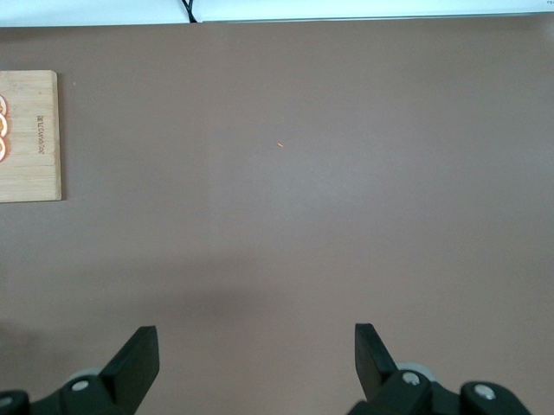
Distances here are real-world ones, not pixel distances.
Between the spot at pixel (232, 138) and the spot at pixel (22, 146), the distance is 38.7 cm.
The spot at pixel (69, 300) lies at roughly 62.5 cm from the camera.
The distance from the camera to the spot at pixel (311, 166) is 64.1 cm.
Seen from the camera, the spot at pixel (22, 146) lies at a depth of 61.2 cm.
